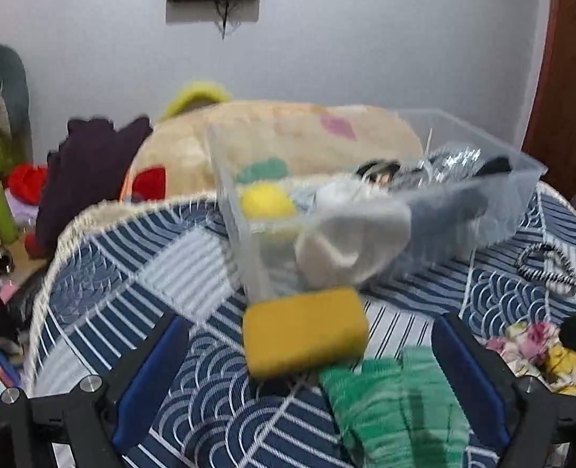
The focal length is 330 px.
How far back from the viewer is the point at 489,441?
0.191 ft

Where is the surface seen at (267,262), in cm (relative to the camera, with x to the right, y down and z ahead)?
(-1.1, 1.5, 16.8)

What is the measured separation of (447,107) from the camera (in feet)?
5.546

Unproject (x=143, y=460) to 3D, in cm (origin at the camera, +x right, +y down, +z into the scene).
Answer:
(-7.8, 11.8, 12.7)

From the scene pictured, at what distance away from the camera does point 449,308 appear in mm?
197

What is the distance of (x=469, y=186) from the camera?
0.184 meters

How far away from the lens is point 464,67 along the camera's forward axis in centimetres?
155.0

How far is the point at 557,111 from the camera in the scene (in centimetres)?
150.1

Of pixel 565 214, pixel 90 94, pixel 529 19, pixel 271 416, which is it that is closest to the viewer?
pixel 271 416

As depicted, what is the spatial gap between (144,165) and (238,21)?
1.019 m

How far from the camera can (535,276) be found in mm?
211

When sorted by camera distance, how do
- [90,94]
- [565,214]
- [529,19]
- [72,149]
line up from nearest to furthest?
[565,214] → [72,149] → [90,94] → [529,19]

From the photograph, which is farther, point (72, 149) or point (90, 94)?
point (90, 94)

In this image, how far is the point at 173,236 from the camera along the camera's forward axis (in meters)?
0.269

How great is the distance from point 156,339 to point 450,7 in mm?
2010

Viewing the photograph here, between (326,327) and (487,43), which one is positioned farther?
(487,43)

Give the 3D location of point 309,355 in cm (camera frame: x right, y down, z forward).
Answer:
(1.0, 6.0, 15.3)

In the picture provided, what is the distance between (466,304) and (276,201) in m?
0.152

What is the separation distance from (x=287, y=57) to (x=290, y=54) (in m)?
0.022

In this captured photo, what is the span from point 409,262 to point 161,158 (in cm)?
54.1

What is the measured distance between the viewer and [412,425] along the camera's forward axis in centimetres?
12.0

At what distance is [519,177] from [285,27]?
1420mm

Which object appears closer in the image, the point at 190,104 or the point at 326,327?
the point at 326,327
